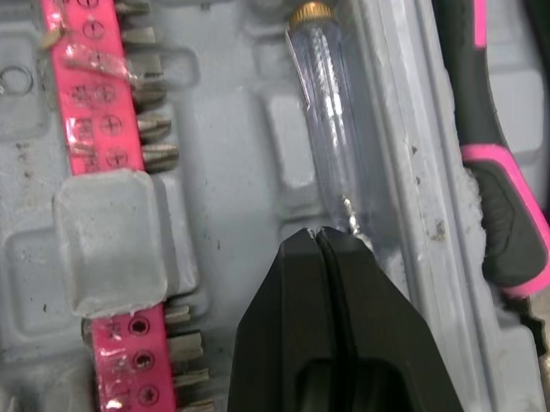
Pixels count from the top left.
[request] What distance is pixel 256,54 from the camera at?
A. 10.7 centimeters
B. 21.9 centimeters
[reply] A
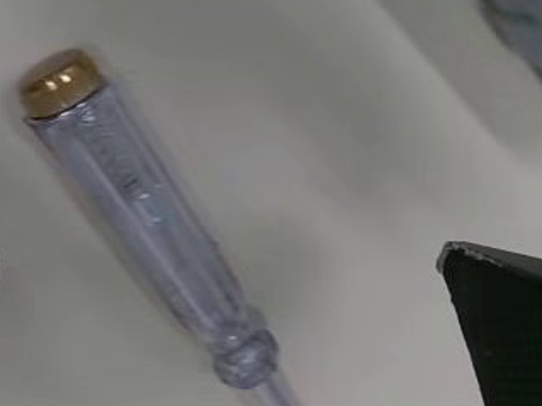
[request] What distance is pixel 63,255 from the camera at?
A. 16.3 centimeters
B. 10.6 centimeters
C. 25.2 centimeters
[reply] B
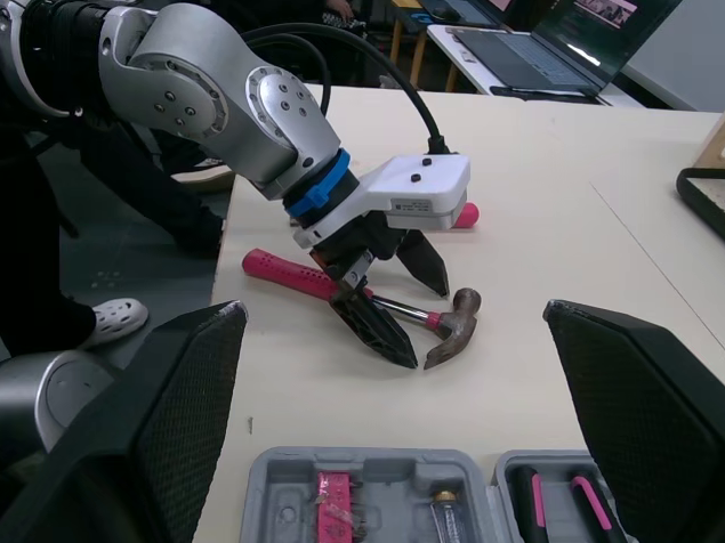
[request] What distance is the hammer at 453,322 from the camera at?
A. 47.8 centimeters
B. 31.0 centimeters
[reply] B
